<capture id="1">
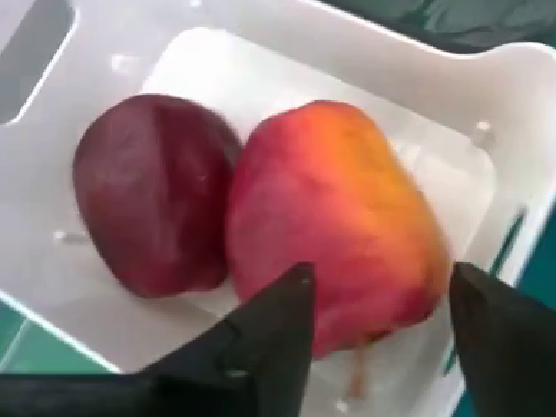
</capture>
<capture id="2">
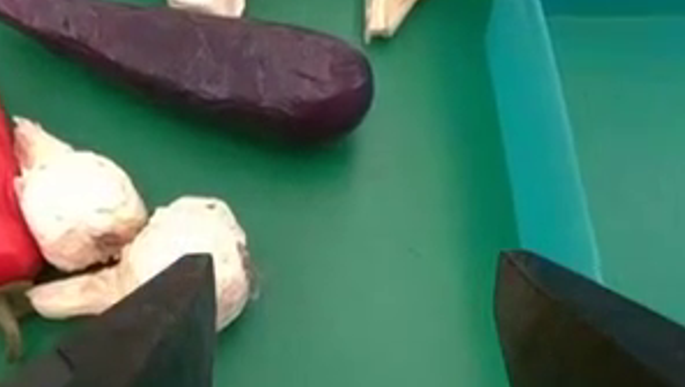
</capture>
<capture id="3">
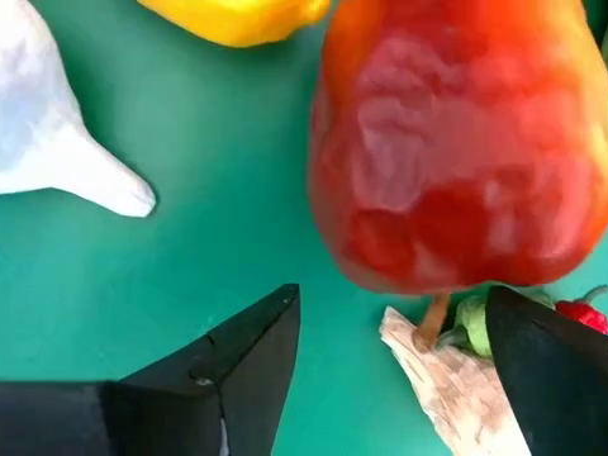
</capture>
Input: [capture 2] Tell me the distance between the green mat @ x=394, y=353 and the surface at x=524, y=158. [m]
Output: I'd say 0.078 m.
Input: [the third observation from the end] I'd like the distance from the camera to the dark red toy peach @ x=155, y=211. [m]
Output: 0.169 m from the camera.
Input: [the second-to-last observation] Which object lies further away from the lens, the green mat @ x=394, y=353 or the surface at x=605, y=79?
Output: The surface at x=605, y=79 is further away.
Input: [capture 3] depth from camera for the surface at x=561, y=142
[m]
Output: 0.074 m, roughly.
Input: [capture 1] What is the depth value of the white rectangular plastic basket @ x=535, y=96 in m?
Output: The depth is 0.129 m.
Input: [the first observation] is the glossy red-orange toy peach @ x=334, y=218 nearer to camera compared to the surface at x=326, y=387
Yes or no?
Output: Yes.
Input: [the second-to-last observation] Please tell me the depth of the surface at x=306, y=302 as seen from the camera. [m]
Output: It's 0.251 m away.
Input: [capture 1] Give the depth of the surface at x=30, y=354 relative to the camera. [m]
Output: About 0.244 m.
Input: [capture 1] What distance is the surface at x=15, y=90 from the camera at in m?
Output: The surface at x=15, y=90 sits about 0.200 m away.
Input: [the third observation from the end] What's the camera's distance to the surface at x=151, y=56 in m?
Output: Its depth is about 0.233 m.
